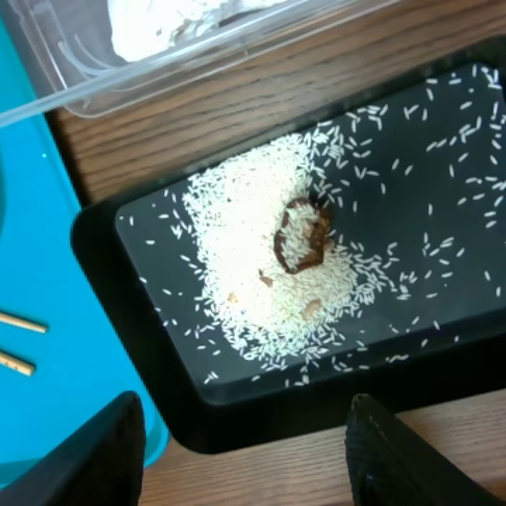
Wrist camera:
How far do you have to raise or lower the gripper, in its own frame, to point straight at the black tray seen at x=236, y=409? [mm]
Down 175 mm.
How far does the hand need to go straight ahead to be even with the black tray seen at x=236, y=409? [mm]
186 mm.
